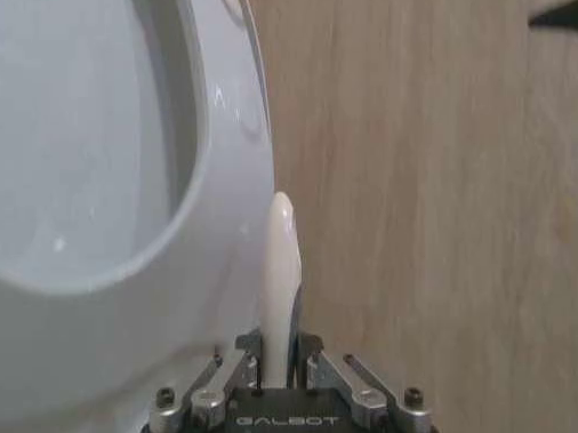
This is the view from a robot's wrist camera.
[request] dist the spot at (545, 379) to the spot at (348, 383), in millimetres?
[reply] 475
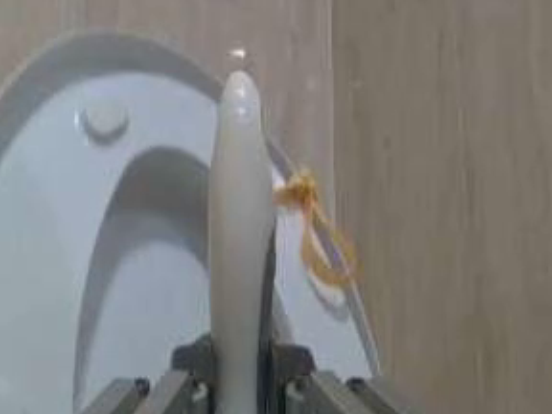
[request] dist the spot at (215, 14) to the spot at (526, 89), in millimetres?
[reply] 457
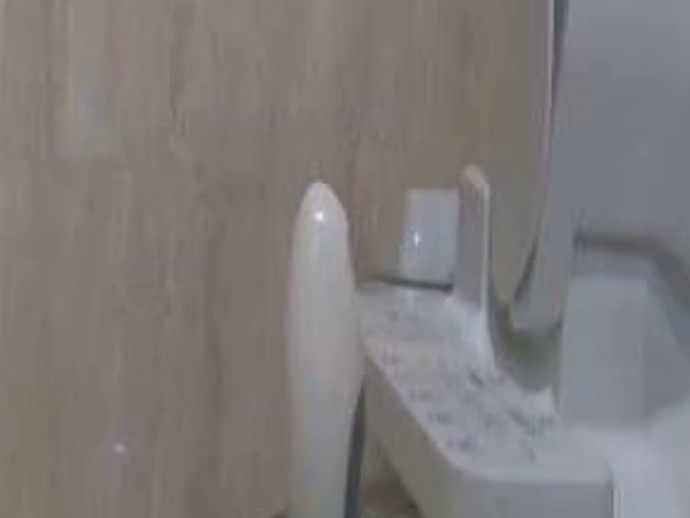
[request] dist the spot at (349, 103) to the spot at (165, 158), in millimetres?
[reply] 193
